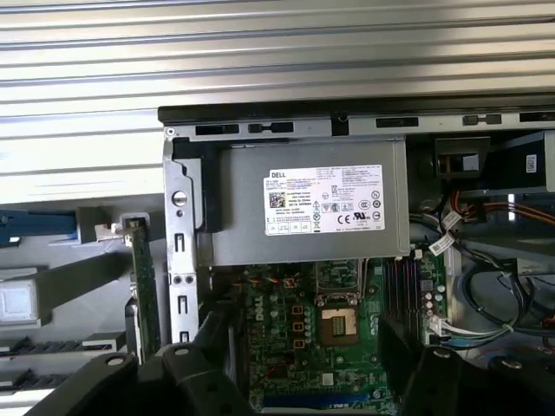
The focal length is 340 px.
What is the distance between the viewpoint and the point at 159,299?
1.223 ft

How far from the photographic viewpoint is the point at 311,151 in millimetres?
222

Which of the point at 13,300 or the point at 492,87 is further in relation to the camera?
the point at 492,87

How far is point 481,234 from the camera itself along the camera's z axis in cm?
36.2

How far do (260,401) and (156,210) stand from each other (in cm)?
23.6

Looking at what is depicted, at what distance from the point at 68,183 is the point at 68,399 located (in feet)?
1.182

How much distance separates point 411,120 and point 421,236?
0.197 m

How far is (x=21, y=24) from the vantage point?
0.374m

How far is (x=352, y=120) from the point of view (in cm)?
21.2

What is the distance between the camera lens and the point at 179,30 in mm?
374

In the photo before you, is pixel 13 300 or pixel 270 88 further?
pixel 270 88

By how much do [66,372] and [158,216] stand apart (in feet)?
0.656

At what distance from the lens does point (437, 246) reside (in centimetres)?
34.2

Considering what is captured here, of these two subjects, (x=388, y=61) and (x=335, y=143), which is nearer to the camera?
(x=335, y=143)

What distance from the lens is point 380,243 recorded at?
22.3 cm

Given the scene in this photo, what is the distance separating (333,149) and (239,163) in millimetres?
61

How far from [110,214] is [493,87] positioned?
43.9 centimetres

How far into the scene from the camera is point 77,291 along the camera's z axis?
29.6 cm

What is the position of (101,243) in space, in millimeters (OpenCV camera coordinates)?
(-193, 35, 372)

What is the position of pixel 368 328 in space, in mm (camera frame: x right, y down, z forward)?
(97, 125, 368)

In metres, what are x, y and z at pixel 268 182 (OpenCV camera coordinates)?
(-0.006, -0.019, 0.222)
